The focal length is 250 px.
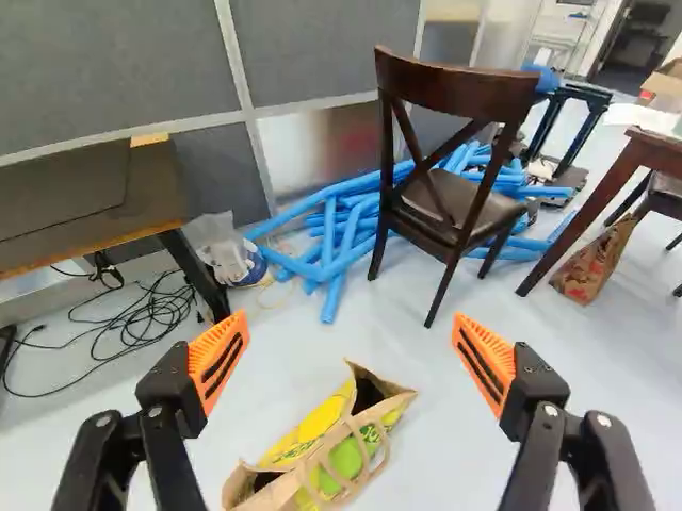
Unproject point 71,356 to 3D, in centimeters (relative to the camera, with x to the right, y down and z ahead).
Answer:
(-114.9, 37.2, 100.8)

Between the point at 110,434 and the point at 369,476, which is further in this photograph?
the point at 369,476

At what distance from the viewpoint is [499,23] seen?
139.6 centimetres

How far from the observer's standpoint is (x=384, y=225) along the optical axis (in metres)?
1.038

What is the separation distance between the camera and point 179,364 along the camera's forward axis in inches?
4.97

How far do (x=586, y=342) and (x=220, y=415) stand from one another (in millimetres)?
1498

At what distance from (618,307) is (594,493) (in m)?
1.650

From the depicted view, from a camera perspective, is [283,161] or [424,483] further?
[283,161]

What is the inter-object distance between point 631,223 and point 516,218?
0.650 meters

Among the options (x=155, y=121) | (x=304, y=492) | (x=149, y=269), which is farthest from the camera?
(x=149, y=269)

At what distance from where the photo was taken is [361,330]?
3.618 ft

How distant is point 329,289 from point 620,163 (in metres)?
1.091

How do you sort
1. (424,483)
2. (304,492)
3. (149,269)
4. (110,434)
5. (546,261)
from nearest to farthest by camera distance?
(110,434) < (304,492) < (424,483) < (546,261) < (149,269)

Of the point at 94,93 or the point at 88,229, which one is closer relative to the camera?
the point at 88,229

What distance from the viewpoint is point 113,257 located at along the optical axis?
116.5 centimetres

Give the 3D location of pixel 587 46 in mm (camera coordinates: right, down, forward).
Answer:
(4645, -4318, 4698)

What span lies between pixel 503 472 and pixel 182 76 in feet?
5.600

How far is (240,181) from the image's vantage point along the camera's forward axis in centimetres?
122.5

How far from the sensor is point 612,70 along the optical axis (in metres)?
4.563

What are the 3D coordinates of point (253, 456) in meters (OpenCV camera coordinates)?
(-0.311, 0.605, 0.797)

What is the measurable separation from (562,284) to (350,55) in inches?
58.31

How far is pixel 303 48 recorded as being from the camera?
3.355 feet

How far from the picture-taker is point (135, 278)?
4.149ft
